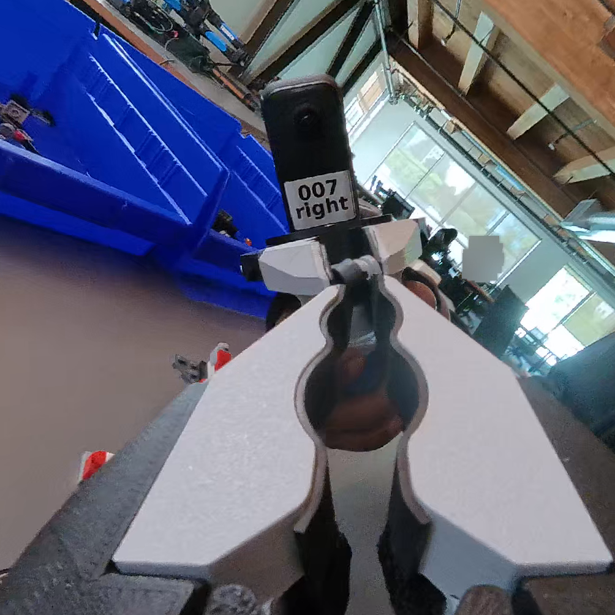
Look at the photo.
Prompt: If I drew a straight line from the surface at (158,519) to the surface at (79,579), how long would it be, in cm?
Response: About 1.1 centimetres, straight-line.

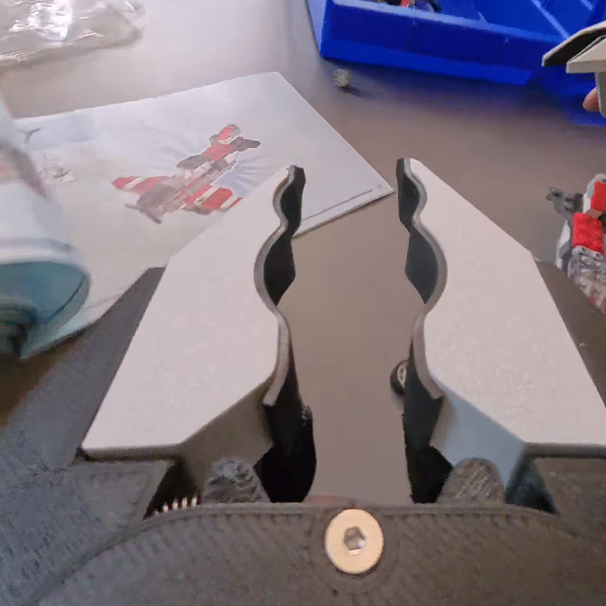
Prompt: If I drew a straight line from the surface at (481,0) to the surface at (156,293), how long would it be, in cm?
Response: About 49.4 centimetres, straight-line.

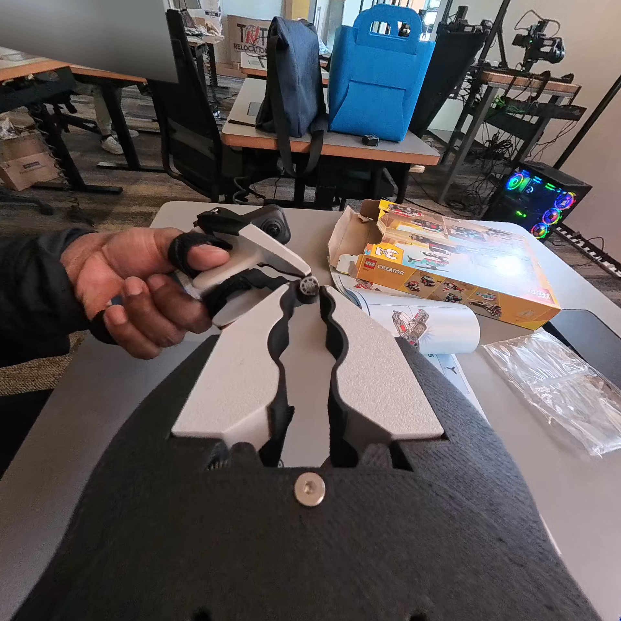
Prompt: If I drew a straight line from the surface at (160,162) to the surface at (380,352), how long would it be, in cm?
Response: About 308.9 centimetres, straight-line.

